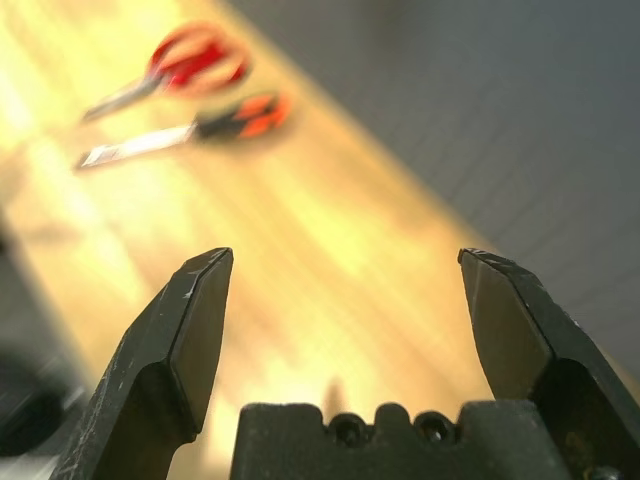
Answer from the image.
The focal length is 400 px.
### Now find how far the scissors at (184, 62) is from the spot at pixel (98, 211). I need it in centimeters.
About 19.3 centimeters

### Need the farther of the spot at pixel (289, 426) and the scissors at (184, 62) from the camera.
The scissors at (184, 62)

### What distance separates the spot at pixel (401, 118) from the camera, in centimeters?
About 31.4 centimeters

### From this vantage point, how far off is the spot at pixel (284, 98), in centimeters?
About 39.3 centimeters

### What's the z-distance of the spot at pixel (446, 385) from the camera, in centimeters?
About 26.4 centimeters

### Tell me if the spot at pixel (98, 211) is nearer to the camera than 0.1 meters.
No

